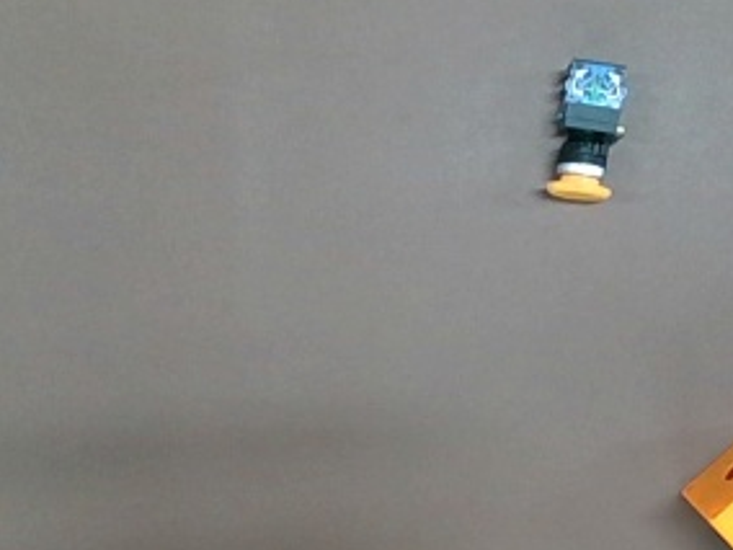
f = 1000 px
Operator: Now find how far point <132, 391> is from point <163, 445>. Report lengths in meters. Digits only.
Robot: 0.040
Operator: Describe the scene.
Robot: A mostly empty grey-brown surface is seen from above. A push-button switch with a dark body and a yellow-orange cap lies at the upper right. Part of a shiny orange object shows at the lower right corner.
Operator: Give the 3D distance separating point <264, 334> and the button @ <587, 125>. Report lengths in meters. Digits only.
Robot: 0.236
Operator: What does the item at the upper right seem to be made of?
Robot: Mostly plastic
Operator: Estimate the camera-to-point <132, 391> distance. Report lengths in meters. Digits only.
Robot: 0.651
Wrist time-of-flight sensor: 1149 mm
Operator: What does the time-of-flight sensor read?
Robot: 1149 mm
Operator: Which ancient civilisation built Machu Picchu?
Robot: The Inca
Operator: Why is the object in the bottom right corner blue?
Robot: It isn't blue; the object in that corner is orange.
